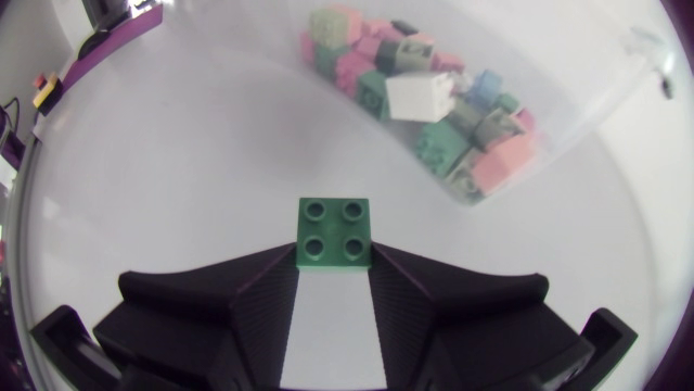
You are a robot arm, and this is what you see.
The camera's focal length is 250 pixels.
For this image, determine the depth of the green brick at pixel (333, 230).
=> Roughly 10.1 cm.
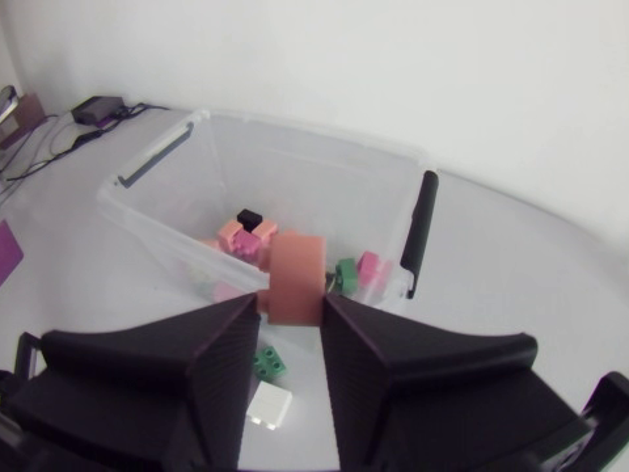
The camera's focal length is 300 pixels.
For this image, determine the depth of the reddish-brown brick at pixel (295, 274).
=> Roughly 10.1 cm.
